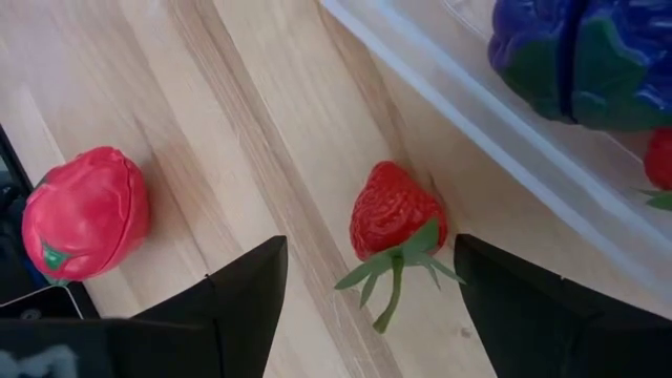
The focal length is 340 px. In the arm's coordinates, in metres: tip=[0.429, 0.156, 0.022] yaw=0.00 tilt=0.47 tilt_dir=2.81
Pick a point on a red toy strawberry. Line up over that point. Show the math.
Red toy strawberry: at (397, 222)
Where the gripper would land: (370, 248)
Gap right in the image ≈ 0.009 m
Gap up in the image ≈ 0.011 m
Image right, in the arm's axes = (cos(yaw), sin(yaw)) = (cos(0.00), sin(0.00)) = (1.000, 0.000)
Image up, in the arm's axes = (-sin(yaw), cos(yaw)) = (0.000, 1.000)
Move = gap right × image right + gap up × image up = 0.009 × (1.000, 0.000) + 0.011 × (0.000, 1.000) = (0.009, 0.011) m
Goal = tip + move = (0.429, 0.156) + (0.009, 0.011) = (0.438, 0.167) m
Distance to move = √(0.009² + 0.011²) = 0.014 m
Lined up before moving (within 0.02 m)? 0.014 < 0.02, so yes
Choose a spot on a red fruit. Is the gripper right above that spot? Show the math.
Red fruit: at (87, 209)
Where the gripper would land: (370, 248)
Gap right in the image ≈ -0.121 m
Gap up in the image ≈ 0.003 m
Image right, in the arm's axes = (cos(yaw), sin(yaw)) = (cos(0.00), sin(0.00)) = (1.000, 0.000)
Image up, in the arm's axes = (-sin(yaw), cos(yaw)) = (0.000, 1.000)
Move = gap right × image right + gap up × image up = -0.121 × (1.000, 0.000) + 0.003 × (0.000, 1.000) = (-0.121, 0.003) m
Goal = tip + move = (0.429, 0.156) + (-0.121, 0.003) = (0.308, 0.159) m
Distance to move = √((-0.121)² + 0.003²) = 0.121 m
Lined up (within 0.02 m)? 0.121 ≥ 0.02, so no
